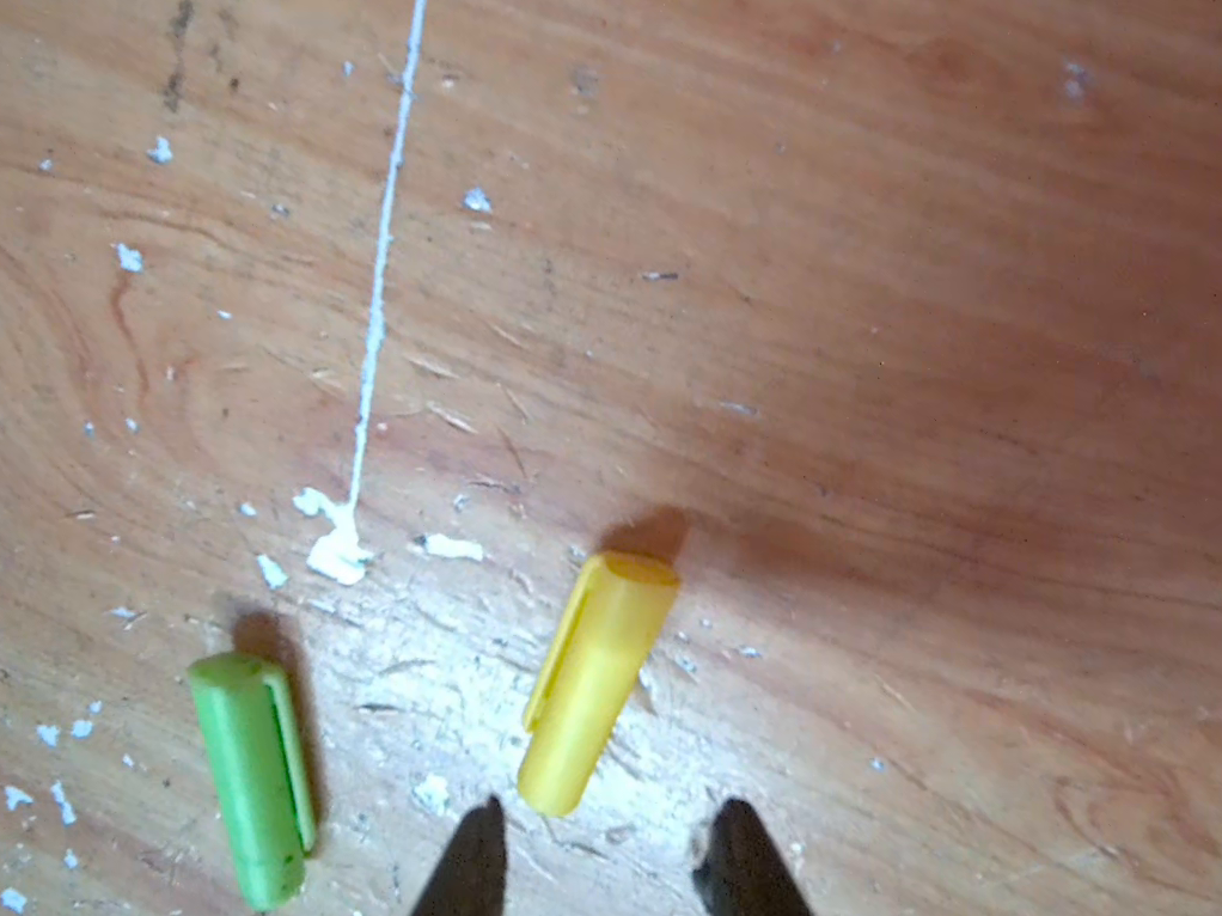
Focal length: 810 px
In this picture, how far from the camera is the green pen cap at x=254, y=777, in mm? Number only. 138
longest dimension the green pen cap at x=254, y=777
Answer in mm. Number only. 43
Work out how far the yellow pen cap at x=594, y=685 is from the camera's viewpoint. Answer in mm. Number only. 120
